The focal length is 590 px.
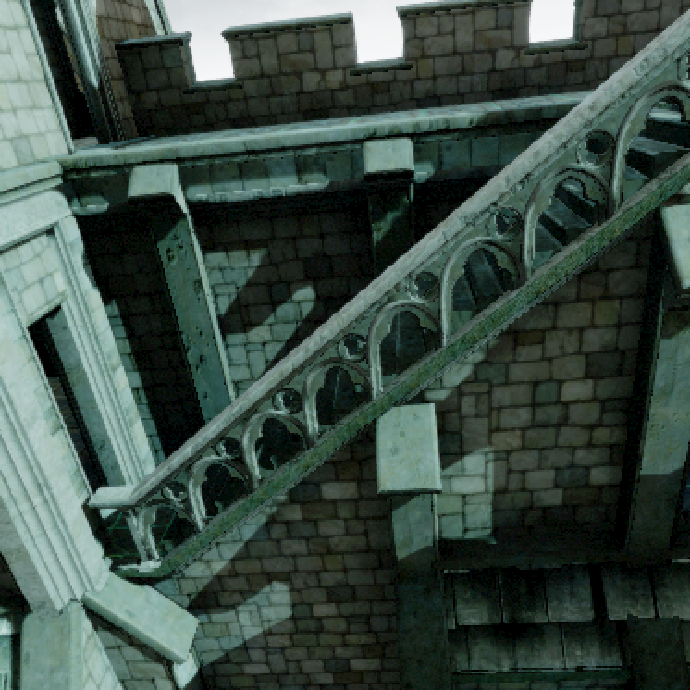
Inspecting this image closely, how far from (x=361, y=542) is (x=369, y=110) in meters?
8.15

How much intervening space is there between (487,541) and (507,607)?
3.04 ft

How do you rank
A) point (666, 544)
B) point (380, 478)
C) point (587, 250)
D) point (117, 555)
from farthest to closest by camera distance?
point (117, 555), point (666, 544), point (380, 478), point (587, 250)

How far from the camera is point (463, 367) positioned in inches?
284

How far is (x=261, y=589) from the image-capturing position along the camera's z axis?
892cm

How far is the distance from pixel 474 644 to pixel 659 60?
23.4ft

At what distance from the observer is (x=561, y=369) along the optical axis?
7.13 meters

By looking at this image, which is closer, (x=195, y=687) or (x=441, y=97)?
(x=195, y=687)

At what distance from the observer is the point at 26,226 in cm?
804

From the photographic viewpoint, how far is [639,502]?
7.32 metres

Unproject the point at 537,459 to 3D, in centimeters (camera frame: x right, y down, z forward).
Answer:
(256, 154, 767)

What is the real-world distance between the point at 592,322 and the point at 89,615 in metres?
7.97

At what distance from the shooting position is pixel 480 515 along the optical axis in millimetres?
8093

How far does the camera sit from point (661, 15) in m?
10.9

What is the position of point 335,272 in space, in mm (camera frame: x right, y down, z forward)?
(-133, -1094, 9468)

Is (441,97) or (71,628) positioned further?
(441,97)

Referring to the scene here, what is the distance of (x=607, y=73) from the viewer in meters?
11.3

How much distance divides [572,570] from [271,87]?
10.0 metres

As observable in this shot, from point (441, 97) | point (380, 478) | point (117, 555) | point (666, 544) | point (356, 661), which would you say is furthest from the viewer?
point (441, 97)

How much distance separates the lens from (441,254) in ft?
21.5

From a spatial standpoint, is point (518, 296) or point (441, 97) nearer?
point (518, 296)

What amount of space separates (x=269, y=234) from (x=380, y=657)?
7.10m

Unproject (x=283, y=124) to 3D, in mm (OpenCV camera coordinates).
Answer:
(-1156, -4177, 11921)
